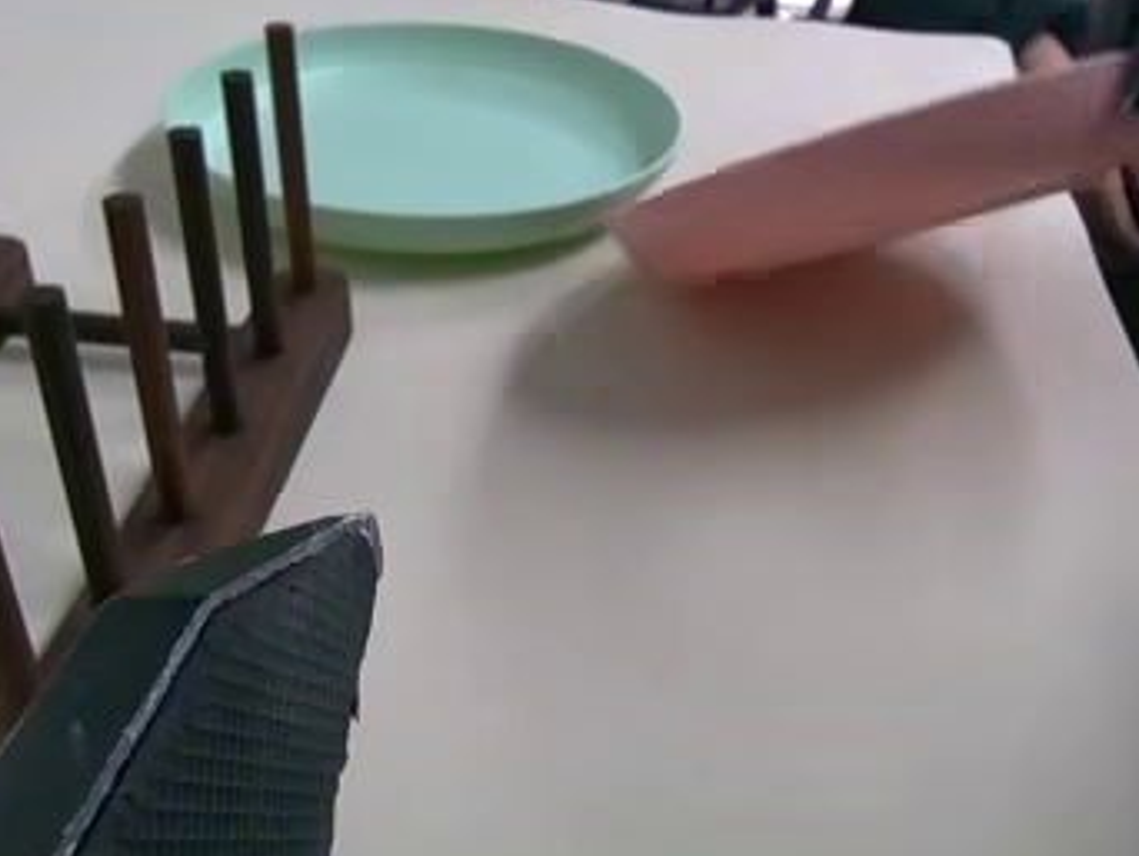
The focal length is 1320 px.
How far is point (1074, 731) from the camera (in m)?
0.296
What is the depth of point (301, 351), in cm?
35.0
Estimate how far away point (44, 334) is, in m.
0.211
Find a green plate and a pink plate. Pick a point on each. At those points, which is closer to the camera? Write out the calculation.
Green plate: pixel (461, 138), depth ≈ 53.8 cm
Pink plate: pixel (987, 154), depth ≈ 38.6 cm
Depths: 38.6 < 53.8
Closer to the camera: pink plate
